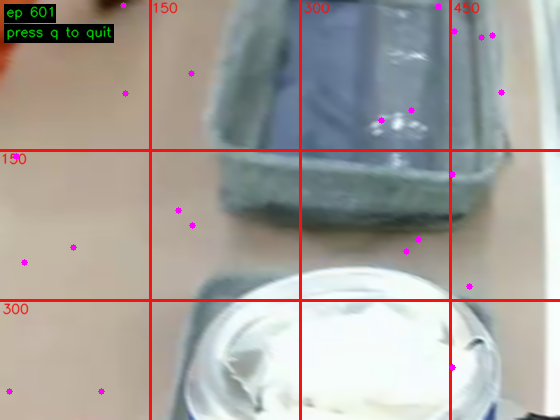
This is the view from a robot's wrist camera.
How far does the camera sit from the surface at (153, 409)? 0.461 m
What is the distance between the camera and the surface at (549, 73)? 0.675 m
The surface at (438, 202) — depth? 0.423 m
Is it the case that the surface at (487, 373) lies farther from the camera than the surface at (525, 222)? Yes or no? no
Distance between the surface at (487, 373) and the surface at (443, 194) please 0.327 m
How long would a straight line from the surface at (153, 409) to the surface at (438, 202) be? 0.291 m
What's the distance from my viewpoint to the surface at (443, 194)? 0.409 m
